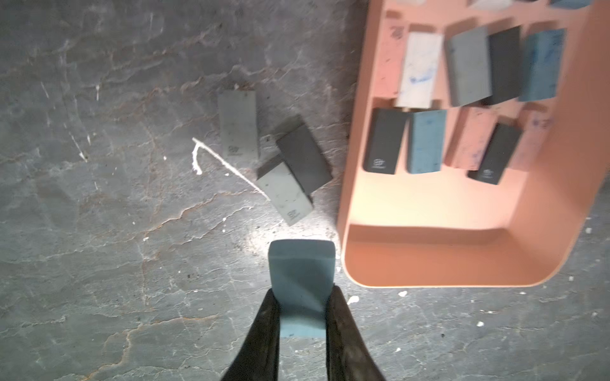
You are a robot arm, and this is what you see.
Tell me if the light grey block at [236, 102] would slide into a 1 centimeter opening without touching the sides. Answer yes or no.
No
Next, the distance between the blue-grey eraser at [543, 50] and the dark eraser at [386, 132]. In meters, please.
0.120 meters
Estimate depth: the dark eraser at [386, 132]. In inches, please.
6.1 inches
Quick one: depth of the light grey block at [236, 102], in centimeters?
14.0 centimeters
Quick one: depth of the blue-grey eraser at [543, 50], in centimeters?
14.9 centimeters
